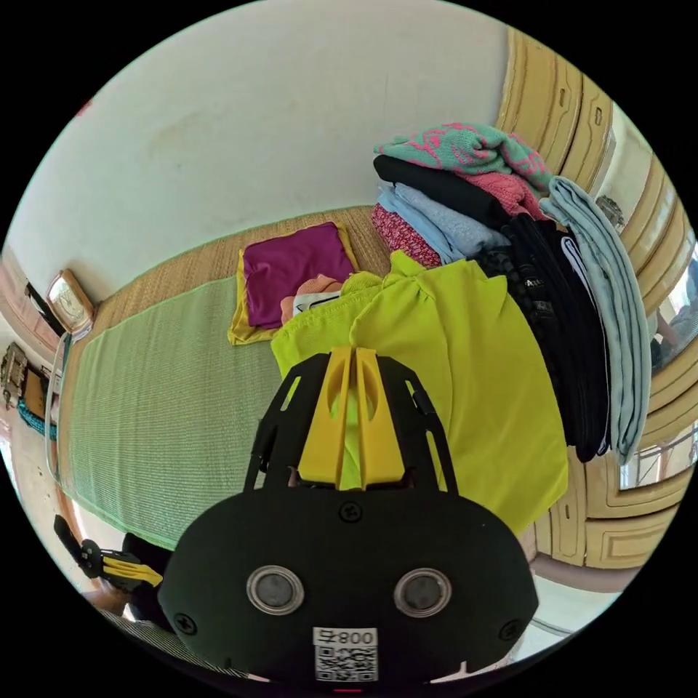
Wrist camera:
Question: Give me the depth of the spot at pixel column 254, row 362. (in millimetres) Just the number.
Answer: 434

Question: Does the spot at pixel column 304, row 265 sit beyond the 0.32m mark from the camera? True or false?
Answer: True

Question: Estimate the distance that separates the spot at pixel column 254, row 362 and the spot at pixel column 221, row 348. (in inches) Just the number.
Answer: 4

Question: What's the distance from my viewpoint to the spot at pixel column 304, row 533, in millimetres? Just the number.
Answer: 39

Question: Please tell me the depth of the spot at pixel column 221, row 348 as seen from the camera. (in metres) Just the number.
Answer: 0.45

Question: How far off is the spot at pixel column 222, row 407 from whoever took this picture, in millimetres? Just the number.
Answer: 388

